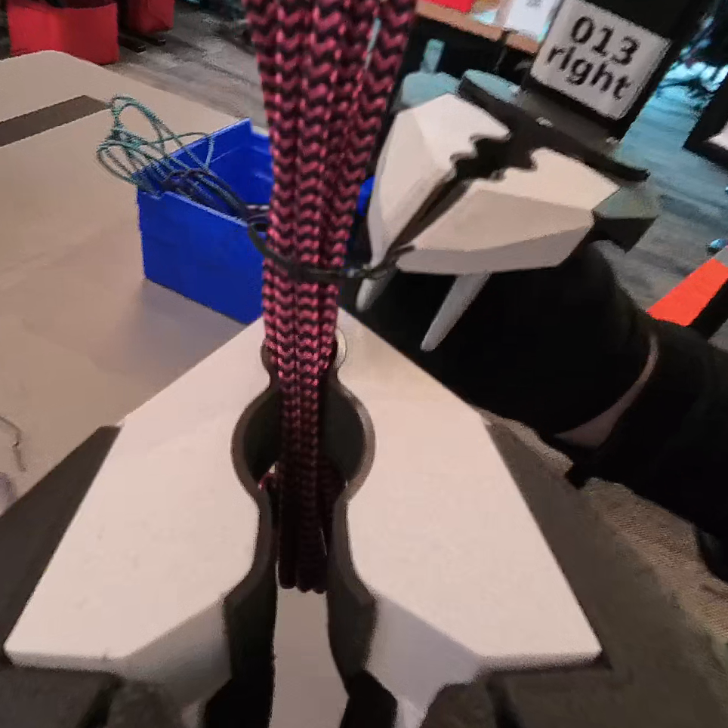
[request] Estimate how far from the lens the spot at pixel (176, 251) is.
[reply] approx. 0.527 metres
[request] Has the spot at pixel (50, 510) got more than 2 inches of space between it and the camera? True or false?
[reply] true
